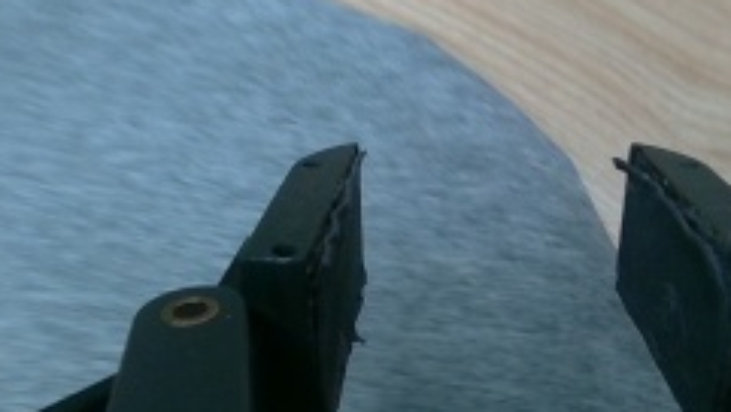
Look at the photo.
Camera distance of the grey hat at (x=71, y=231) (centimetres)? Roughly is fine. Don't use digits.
fourteen centimetres
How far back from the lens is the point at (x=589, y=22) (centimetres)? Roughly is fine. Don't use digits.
fourteen centimetres
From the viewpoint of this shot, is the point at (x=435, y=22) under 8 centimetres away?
no
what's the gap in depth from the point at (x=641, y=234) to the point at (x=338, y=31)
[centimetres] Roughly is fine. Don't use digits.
five centimetres
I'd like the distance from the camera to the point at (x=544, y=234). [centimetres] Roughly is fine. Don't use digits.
twelve centimetres
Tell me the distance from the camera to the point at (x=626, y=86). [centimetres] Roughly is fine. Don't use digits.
thirteen centimetres
